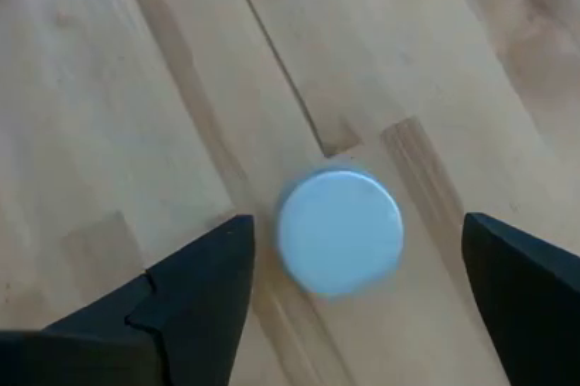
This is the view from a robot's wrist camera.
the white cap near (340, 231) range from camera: 10 centimetres
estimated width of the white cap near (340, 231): 3 centimetres
